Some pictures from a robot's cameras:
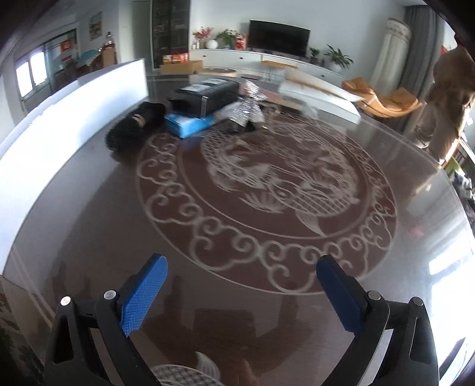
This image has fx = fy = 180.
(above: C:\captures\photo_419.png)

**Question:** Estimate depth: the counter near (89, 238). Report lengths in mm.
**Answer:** Relative to the camera, the counter near (89, 238) sits at a depth of 133 millimetres.

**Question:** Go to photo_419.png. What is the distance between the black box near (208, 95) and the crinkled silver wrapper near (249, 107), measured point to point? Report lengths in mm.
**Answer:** A string stretched from the black box near (208, 95) to the crinkled silver wrapper near (249, 107) would measure 56 millimetres.

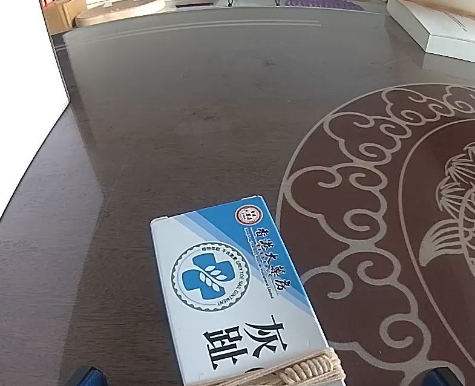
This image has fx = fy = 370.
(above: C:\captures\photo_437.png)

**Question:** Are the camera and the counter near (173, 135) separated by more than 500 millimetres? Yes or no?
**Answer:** no

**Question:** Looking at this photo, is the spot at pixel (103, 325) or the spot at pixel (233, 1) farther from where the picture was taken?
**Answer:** For the spot at pixel (103, 325) versus the spot at pixel (233, 1), the deeper object is the spot at pixel (233, 1).

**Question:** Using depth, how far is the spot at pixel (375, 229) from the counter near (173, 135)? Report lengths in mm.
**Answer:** Measured in 3D, the distance from the spot at pixel (375, 229) to the counter near (173, 135) is 119 millimetres.

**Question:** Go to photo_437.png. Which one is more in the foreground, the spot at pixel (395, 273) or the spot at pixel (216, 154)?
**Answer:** Looking at the spot at pixel (395, 273) and the spot at pixel (216, 154), the camera sits closer to the spot at pixel (395, 273).

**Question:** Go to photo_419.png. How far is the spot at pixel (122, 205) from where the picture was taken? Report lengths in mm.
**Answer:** Seen from the camera, the spot at pixel (122, 205) lies at a depth of 160 millimetres.

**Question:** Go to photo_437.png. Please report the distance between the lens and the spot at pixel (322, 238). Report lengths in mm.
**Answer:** The spot at pixel (322, 238) sits 148 millimetres from the camera.

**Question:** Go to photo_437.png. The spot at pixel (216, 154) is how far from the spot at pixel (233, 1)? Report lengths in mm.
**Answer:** The estimated distance from the spot at pixel (216, 154) to the spot at pixel (233, 1) is 2394 millimetres.

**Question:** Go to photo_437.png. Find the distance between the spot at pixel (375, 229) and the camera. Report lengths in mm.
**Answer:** The spot at pixel (375, 229) has a depth from the camera of 150 millimetres.

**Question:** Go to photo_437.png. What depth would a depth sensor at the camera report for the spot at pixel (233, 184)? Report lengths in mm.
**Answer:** The camera's distance to the spot at pixel (233, 184) comes out to 174 millimetres.

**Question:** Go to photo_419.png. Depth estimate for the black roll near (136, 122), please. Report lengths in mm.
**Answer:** The black roll near (136, 122) is at a depth of 205 millimetres.

